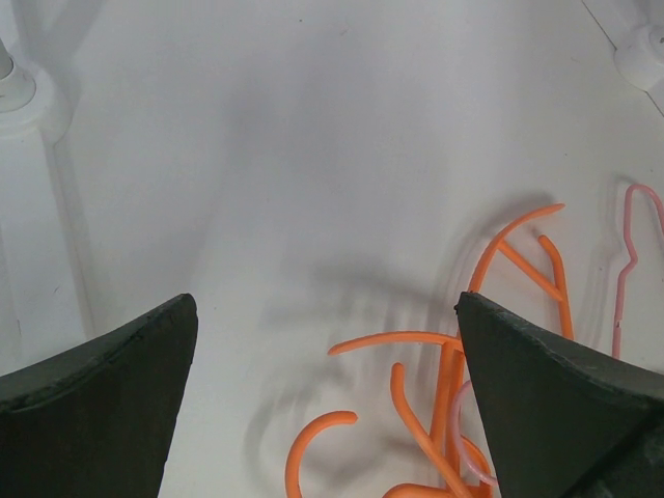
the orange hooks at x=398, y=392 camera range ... 0.247 m
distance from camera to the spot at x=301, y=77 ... 0.342 m
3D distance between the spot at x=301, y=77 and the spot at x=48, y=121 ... 0.175 m
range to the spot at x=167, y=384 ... 0.122 m
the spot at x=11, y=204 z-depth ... 0.246 m
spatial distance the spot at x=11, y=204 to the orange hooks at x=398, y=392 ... 0.239 m
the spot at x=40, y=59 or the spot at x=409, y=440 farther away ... the spot at x=40, y=59
